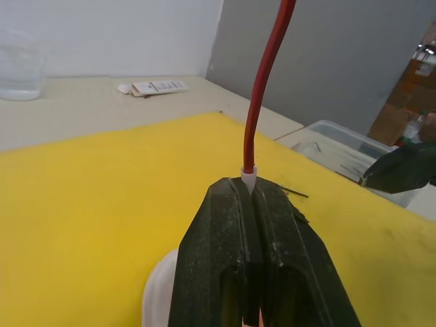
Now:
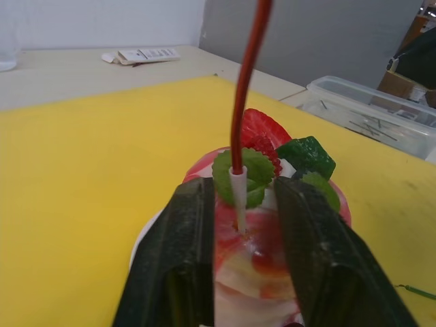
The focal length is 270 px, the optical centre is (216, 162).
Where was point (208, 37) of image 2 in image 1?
[216, 69]
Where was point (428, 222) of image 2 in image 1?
[400, 270]
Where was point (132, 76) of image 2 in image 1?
[144, 109]
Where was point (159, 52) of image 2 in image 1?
[168, 84]
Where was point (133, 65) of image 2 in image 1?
[145, 96]
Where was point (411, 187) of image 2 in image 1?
[389, 235]
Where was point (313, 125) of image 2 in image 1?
[306, 167]
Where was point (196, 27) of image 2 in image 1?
[204, 60]
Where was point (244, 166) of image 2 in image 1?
moved
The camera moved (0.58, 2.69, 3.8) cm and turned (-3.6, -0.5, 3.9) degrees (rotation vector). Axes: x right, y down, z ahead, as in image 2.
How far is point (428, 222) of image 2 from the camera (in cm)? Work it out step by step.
Same point in image 1: (400, 270)
Lens distortion: small
With the camera's turn undone = (400, 270) rotated by (3.6, 0.5, -3.9) degrees = (406, 239)
Parallax in x = 406 - 428 = -22 px
Pixels from centre = 406 - 216 = 190 px
Depth = (focal length * move right - pixels from centre * move ahead) / parallax = (270 * 0.58 - 190 * 3.8) / (-22) = (156.6 - 722) / (-22) = -565.4 / (-22) = 25.7 cm
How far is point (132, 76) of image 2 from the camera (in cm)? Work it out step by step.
Same point in image 1: (144, 109)
Lens distortion: small
With the camera's turn undone = (144, 109) rotated by (3.6, 0.5, -3.9) degrees = (141, 96)
Parallax in y = 96 - 76 = 20 px
Pixels from centre = 96 - 162 = -66 px
Depth = (focal length * move down - pixels from centre * move ahead) / parallax = (270 * 2.69 - (-66) * 3.8) / 20 = (726.3 - (-250.8)) / 20 = 977.1 / 20 = 48.9 cm
